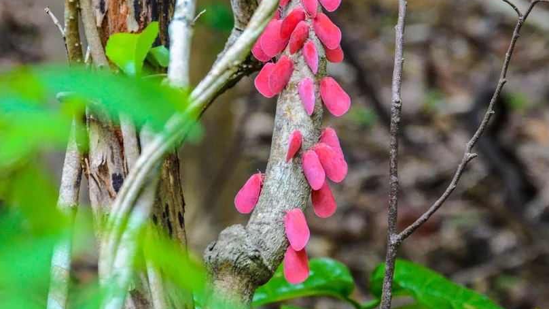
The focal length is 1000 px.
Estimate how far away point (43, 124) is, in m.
0.319
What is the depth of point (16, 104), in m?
0.327
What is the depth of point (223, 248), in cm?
43.1
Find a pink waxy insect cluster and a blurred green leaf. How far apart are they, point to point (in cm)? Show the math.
Pink waxy insect cluster: pixel (280, 71), depth ≈ 47.0 cm
Blurred green leaf: pixel (312, 286), depth ≈ 58.4 cm
Offset across the image ≈ 12.1 cm
Depth offset = 58.4 − 47.0 = 11.4 cm
Distance = √(offset across the image² + depth offset²) = √(12.1² + 11.4²) = 16.6 cm
